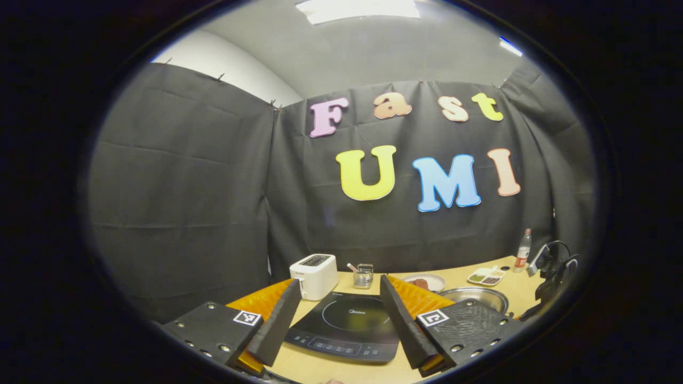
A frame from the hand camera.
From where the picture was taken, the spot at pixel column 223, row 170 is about 828mm away.
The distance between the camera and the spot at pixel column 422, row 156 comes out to 869mm.
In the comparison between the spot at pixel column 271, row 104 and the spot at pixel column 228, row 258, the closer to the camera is the spot at pixel column 228, row 258.
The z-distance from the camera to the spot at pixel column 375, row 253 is 872mm.
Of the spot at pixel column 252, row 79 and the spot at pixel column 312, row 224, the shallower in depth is the spot at pixel column 312, row 224.
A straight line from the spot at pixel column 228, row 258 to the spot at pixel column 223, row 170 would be 575mm long.
